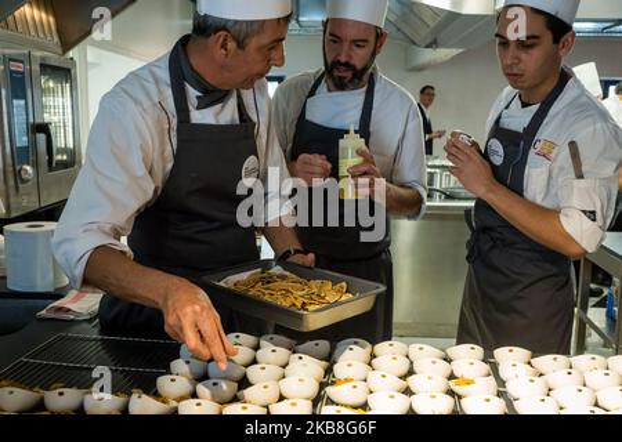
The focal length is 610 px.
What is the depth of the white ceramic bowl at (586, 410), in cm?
112.2
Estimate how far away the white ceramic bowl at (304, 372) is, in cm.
124.4
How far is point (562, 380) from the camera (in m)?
1.251
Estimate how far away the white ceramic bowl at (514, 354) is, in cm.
136.8
